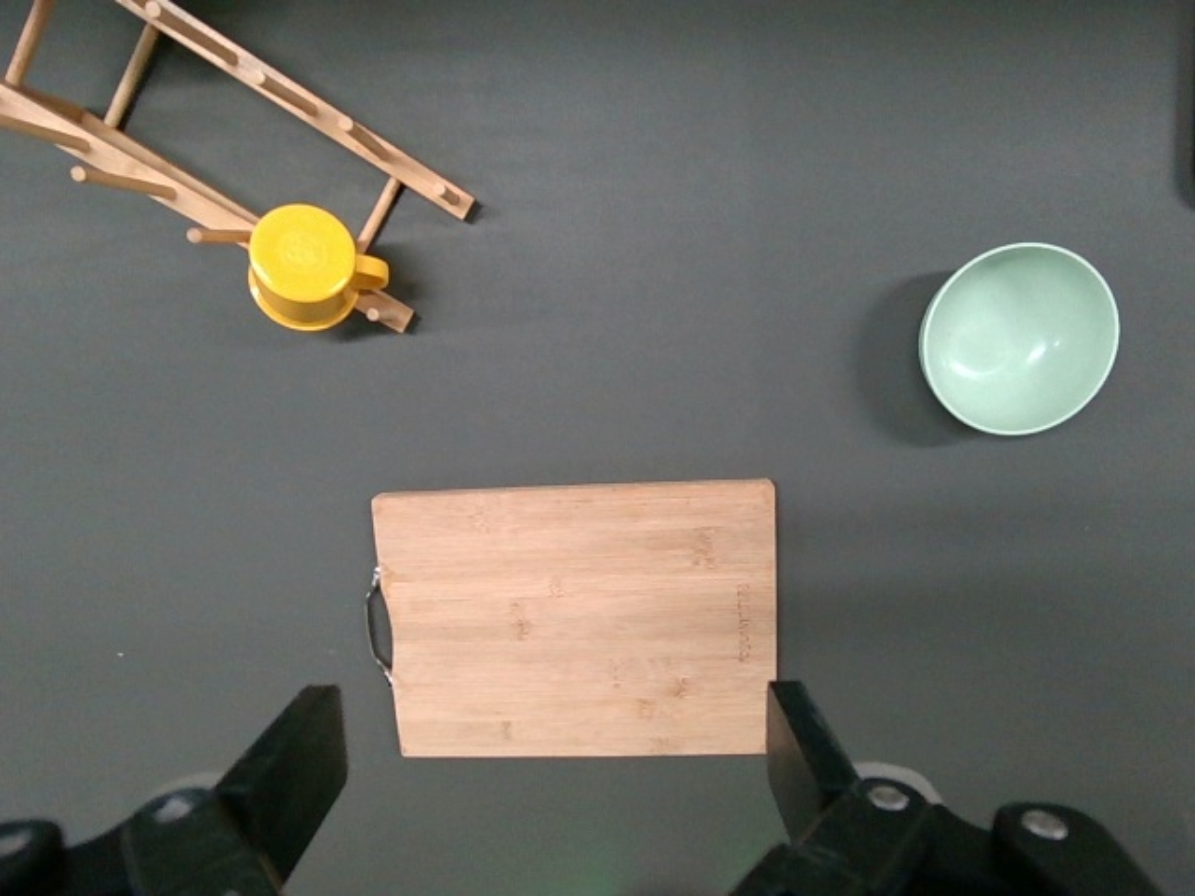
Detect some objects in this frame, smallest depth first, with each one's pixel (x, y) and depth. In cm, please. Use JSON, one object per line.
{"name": "yellow mug", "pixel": [307, 271], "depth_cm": 47.5}
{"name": "wooden mug rack", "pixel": [109, 157], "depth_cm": 49.8}
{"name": "mint green bowl", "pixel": [1020, 338], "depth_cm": 54.6}
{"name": "wooden cutting board", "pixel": [622, 618], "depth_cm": 60.4}

